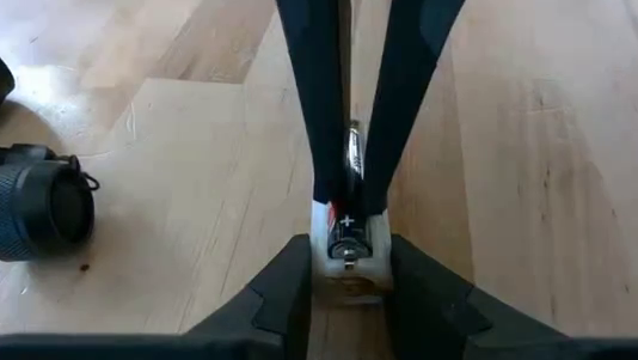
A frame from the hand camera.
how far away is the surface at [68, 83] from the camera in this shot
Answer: About 0.131 m from the camera.
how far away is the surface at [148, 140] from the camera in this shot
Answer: About 0.115 m from the camera.
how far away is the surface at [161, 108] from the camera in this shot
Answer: About 0.123 m from the camera.
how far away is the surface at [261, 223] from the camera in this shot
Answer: About 0.098 m from the camera.
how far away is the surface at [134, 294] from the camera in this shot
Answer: About 0.088 m from the camera.
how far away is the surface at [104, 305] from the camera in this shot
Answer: About 0.087 m from the camera.
